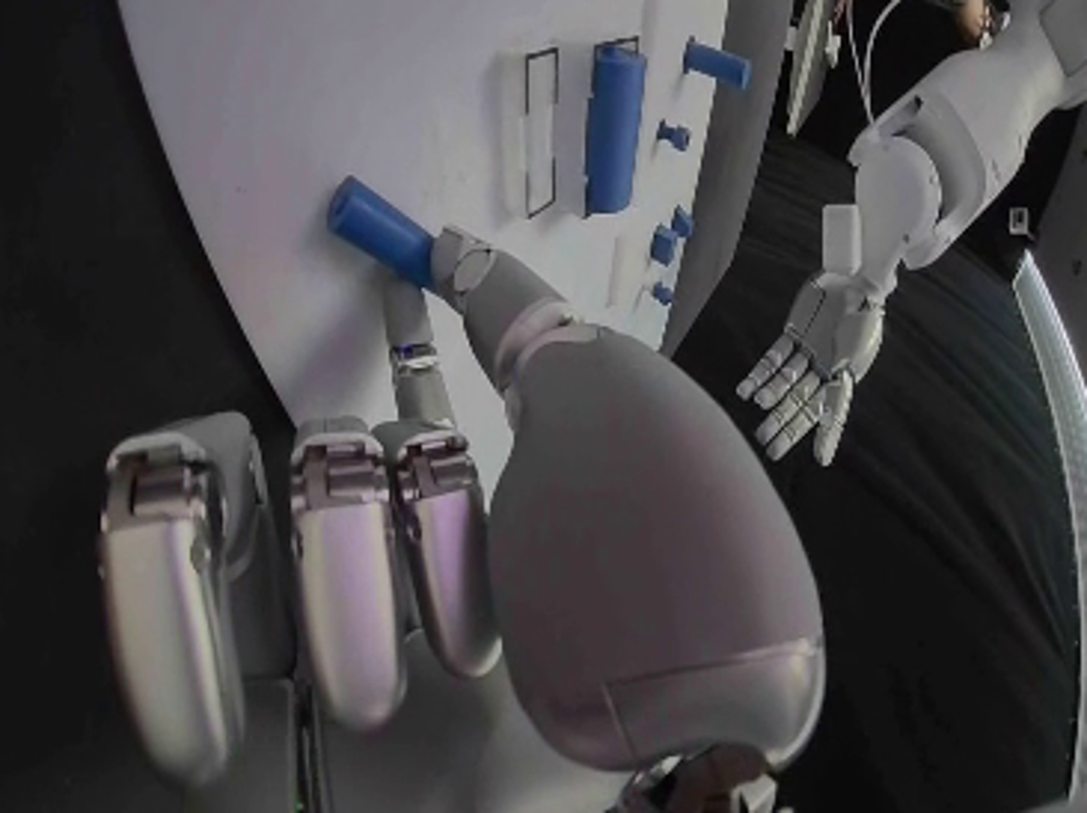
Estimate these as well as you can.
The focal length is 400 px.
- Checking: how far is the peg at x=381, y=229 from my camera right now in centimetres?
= 11.8
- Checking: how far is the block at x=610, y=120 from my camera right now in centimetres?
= 16.1
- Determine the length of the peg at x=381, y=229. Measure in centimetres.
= 3.9
